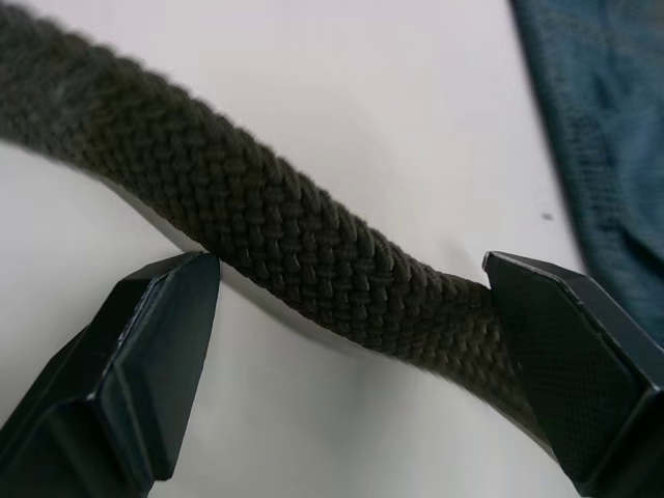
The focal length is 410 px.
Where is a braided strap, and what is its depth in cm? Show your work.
Position in the image: (81, 106)
Edge pixels: (238, 269), (296, 171)
Apparent size = sqrt((296 - 238)^2 + (269 - 171)^2) = 114 px
True size ≈ 2.7 cm
Distance = focal length * true size / apparent size = 410 * 2.7 / 114 = 9.7 cm
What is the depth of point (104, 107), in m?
0.09
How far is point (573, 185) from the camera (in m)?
0.19
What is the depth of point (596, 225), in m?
0.18
